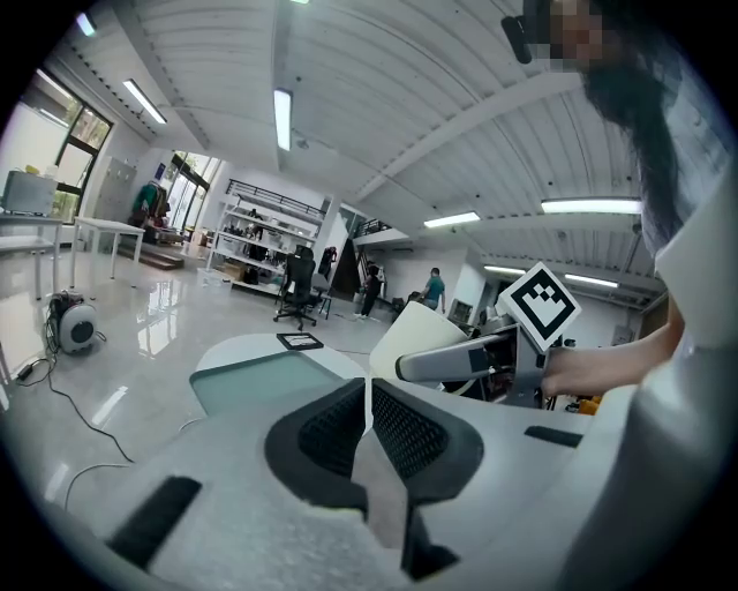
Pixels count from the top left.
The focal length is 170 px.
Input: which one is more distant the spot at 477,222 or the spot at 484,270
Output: the spot at 484,270
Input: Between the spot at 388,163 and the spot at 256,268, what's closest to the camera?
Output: the spot at 388,163
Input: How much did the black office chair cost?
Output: Can't tell from the photo.
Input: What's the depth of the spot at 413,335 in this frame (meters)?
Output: about 0.2 m
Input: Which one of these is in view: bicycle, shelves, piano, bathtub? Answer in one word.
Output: Shelves
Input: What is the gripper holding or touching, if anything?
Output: A thin, flat, pale grey object seems to be between its dark textured jaws.
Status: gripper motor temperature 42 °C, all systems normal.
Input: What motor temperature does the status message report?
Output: 42 °C
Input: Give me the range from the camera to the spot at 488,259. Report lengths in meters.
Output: about 4.6 m
